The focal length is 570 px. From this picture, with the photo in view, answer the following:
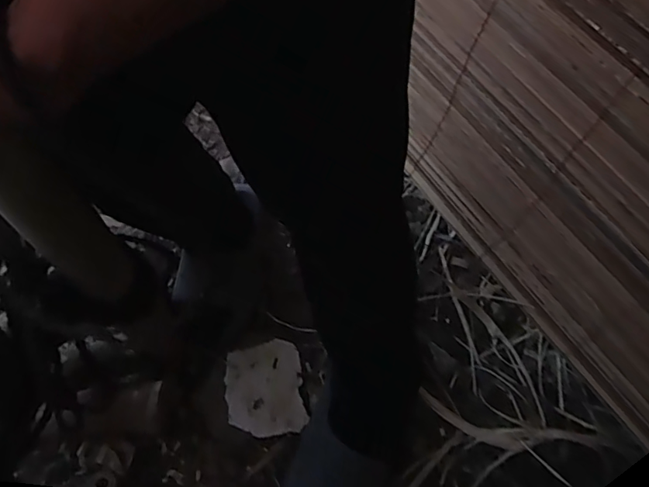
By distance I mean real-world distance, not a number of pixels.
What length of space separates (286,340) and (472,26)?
51.8 cm

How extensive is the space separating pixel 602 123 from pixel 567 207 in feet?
0.59

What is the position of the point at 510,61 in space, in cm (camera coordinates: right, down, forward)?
(22.8, -22.2, 69.8)

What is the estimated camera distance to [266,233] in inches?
37.32

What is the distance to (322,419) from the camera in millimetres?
822

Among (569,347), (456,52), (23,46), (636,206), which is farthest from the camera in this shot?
(569,347)

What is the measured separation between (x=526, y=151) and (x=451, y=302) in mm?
285

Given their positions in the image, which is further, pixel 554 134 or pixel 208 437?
pixel 208 437

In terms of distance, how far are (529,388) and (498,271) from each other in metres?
0.18

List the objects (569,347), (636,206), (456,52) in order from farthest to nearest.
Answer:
(569,347)
(456,52)
(636,206)

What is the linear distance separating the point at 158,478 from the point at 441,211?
61.3 cm

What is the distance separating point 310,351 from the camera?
872mm

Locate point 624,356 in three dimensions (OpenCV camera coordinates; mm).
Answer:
(425, 160, 808)

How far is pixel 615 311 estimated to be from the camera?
76.7 centimetres

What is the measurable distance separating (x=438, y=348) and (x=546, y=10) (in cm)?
49.1

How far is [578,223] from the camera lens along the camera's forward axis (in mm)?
783

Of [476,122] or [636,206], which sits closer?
[636,206]

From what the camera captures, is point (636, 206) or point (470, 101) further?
point (470, 101)

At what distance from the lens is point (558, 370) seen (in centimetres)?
87.3

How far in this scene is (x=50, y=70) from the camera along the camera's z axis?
0.27 metres

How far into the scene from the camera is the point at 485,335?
909mm

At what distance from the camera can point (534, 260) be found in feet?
2.88

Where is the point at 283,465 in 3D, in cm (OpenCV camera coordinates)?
(-5.9, 31.9, 81.9)
